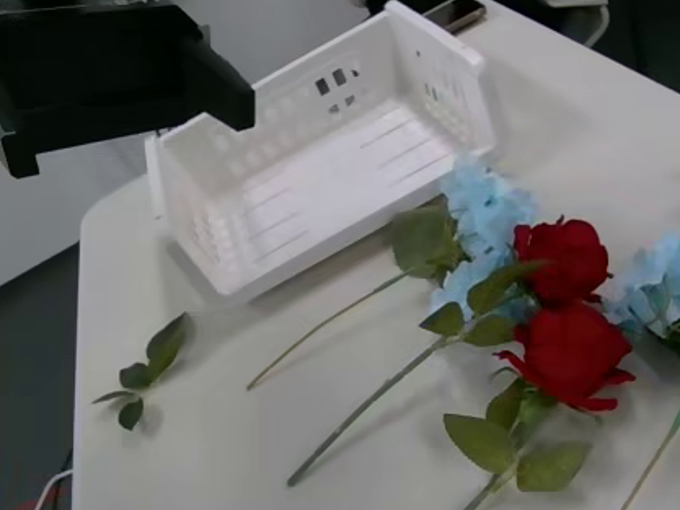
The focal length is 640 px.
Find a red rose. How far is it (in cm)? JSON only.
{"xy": [569, 354], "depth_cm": 42.9}
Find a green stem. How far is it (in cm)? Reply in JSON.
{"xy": [421, 359], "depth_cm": 55.5}
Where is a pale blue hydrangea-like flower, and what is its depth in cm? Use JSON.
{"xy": [667, 282], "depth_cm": 43.4}
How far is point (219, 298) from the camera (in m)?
0.667
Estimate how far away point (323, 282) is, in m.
0.676
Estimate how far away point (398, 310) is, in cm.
60.8
